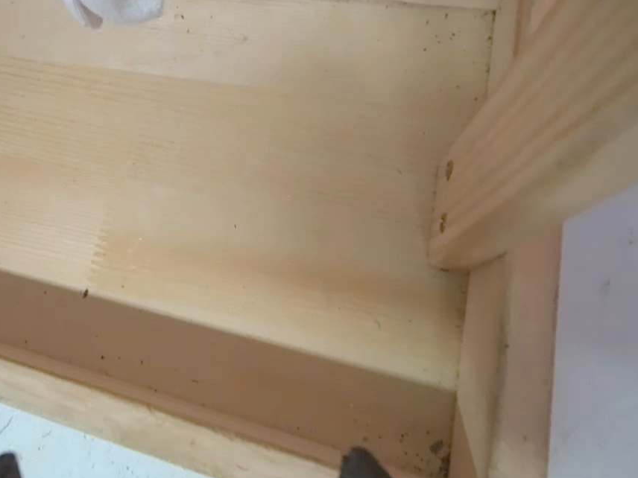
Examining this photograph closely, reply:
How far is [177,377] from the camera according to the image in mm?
235

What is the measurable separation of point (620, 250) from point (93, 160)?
25.1 cm

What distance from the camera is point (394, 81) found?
26.8cm

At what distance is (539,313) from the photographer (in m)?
0.203

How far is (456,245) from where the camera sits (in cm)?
20.9

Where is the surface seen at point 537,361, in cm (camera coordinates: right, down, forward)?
(7.0, 3.7, 20.0)

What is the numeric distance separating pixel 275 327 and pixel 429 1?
172 mm

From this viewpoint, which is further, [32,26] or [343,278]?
[32,26]

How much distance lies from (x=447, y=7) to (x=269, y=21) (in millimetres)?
91

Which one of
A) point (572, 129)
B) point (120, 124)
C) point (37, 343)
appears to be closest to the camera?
point (572, 129)

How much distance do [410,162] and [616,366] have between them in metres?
0.111

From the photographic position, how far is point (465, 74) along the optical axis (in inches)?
10.59

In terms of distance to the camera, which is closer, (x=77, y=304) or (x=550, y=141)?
(x=550, y=141)

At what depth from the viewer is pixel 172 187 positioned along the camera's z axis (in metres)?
0.254

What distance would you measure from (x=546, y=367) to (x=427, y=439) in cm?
5.9

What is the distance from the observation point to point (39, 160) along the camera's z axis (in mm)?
255

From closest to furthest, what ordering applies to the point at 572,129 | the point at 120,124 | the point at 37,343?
the point at 572,129
the point at 37,343
the point at 120,124

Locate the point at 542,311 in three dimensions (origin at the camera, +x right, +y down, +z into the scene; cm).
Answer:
(7.3, 2.2, 20.3)

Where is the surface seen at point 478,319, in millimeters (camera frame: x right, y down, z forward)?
(59, 29, 226)

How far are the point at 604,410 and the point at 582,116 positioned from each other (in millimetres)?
160

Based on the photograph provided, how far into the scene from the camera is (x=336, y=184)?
0.256 metres

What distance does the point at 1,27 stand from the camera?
27.2 cm

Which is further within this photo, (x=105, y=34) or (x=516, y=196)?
(x=105, y=34)
